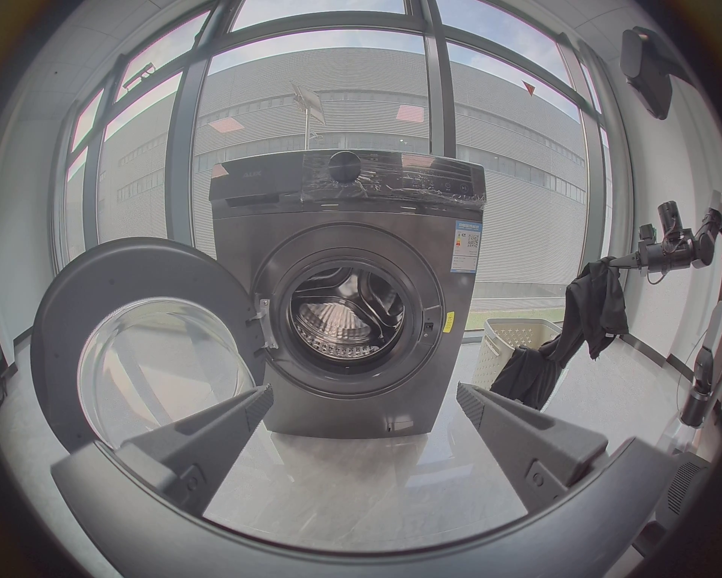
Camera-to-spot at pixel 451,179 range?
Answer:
Roughly 33.4 centimeters.
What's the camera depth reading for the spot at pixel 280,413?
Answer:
Roughly 52.7 centimeters.
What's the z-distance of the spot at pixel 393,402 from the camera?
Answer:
Roughly 51.2 centimeters.
